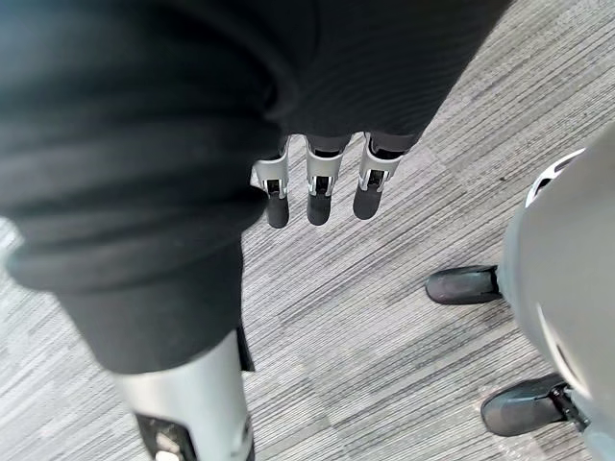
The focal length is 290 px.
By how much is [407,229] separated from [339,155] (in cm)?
47.8

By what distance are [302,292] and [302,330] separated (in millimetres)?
82

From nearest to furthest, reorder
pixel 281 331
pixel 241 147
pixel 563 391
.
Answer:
pixel 241 147 < pixel 563 391 < pixel 281 331

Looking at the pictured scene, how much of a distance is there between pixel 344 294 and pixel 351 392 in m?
0.193

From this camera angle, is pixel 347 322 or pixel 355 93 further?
pixel 347 322

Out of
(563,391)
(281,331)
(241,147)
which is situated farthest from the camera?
(281,331)

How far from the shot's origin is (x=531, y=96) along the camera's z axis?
20.99 inches

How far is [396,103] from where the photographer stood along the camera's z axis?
0.079 meters

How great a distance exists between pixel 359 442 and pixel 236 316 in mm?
637

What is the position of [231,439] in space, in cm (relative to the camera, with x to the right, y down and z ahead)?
(-1.6, 4.5, 6.6)

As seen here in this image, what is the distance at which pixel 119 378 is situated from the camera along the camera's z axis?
0.180 feet

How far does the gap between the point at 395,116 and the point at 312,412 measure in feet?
2.116

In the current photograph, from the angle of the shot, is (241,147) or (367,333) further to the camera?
(367,333)

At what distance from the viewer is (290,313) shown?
64.0 cm

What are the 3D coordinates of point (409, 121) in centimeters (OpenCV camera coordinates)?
(3.4, -3.7, 9.0)

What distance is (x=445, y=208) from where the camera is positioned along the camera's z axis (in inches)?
22.10

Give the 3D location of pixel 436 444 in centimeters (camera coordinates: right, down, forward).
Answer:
(24.6, 36.6, 52.3)

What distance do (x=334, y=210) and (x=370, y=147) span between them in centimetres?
50.5

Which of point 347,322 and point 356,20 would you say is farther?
point 347,322

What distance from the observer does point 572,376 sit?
0.588 feet

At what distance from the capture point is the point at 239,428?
0.225 ft

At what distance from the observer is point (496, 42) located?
56.3 centimetres

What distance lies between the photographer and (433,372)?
53.8cm
